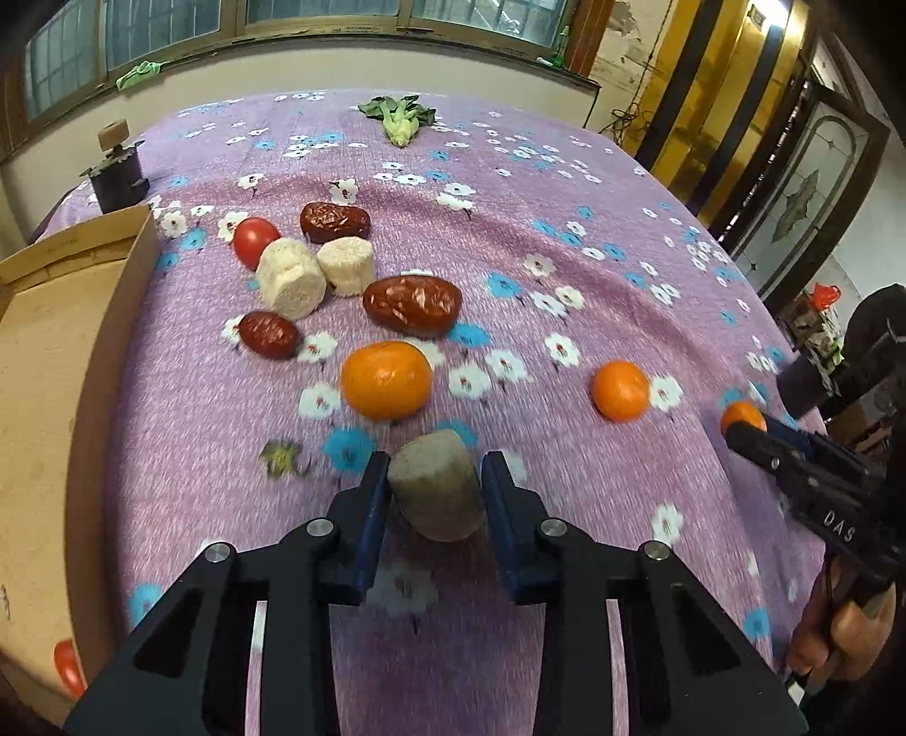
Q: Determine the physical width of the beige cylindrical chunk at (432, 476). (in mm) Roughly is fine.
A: 27
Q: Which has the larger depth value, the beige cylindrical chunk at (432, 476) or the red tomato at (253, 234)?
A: red tomato
